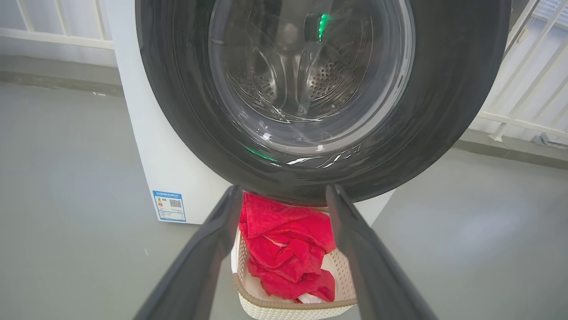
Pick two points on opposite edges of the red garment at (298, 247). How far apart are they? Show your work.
Actual size ~ 20.0 cm
Edges: (246, 244), (332, 250)
Apparent size = sqrt((332 - 246)**2 + (250 - 244)**2) = 86 px
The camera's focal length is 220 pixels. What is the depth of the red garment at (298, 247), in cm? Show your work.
Depth = focal length * actual size / apparent size = 220 * 20.0 / 86 = 51.2 cm
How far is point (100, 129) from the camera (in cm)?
74.5
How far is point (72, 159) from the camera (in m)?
0.61
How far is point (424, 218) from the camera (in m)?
0.90
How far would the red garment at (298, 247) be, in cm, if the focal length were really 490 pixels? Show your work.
Depth = focal length * actual size / apparent size = 490 * 20.0 / 86 = 114.0 cm
